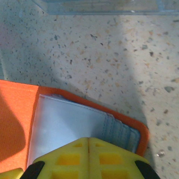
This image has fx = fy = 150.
Question: What's the z-distance of pixel [66, 76] from the camera?
(1) 49.9 cm (2) 24.3 cm (3) 11.8 cm (4) 5.7 cm
Answer: (3) 11.8 cm

Question: What's the z-distance of pixel [19, 153] from the camera?
(1) 21.2 cm (2) 4.3 cm (3) 12.4 cm (4) 7.3 cm
Answer: (3) 12.4 cm

Question: What's the z-distance of pixel [170, 153] from the camera?
(1) 3.4 cm (2) 0.7 cm (3) 1.6 cm (4) 7.4 cm
Answer: (4) 7.4 cm

Question: What's the z-distance of pixel [145, 112] from the camera?
(1) 4.2 cm (2) 8.2 cm (3) 16.0 cm
Answer: (2) 8.2 cm

Question: What's the z-distance of pixel [141, 132] from the camera?
(1) 4.8 cm (2) 8.2 cm
Answer: (2) 8.2 cm

Question: What's the z-distance of pixel [110, 161] from the camera?
(1) 7.3 cm (2) 3.8 cm
Answer: (1) 7.3 cm

Question: Depth reading at pixel [50, 12]?
(1) 19.2 cm (2) 13.2 cm (3) 28.1 cm
Answer: (2) 13.2 cm

Question: Measure pixel [66, 76] to pixel [19, 153], straight line.
(1) 7.9 cm (2) 15.8 cm
Answer: (1) 7.9 cm

